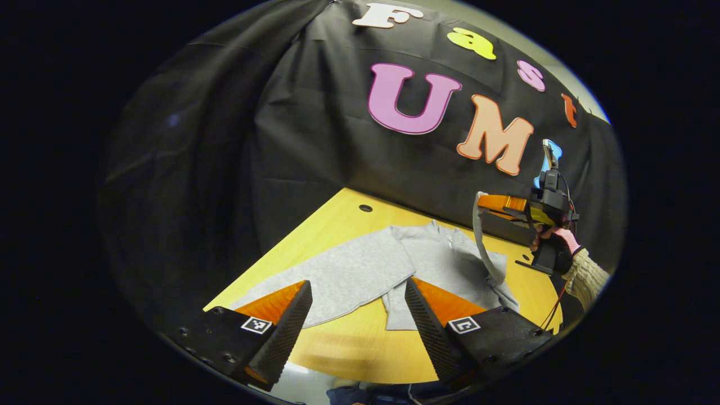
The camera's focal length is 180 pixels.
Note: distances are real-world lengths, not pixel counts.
> What's the length of the vector from point (397, 95) to point (314, 119)? Roughly is fine. Tell me briefly.
distance from point (397, 95) to point (314, 119) is roughly 0.32 m
> What is the distance between the camera and point (469, 107)? Roughly is fine. Use a full sentence.
Relative to the camera, point (469, 107) sits at a depth of 0.46 m.
> distance point (487, 189) and point (318, 86)
Roughly is fine. Tell me briefly.
The Euclidean distance from point (487, 189) to point (318, 86) measures 0.79 m.
> Depth reading at point (487, 189)? Roughly is fine. Tell me briefly.
The z-distance from the camera to point (487, 189) is 0.61 m.
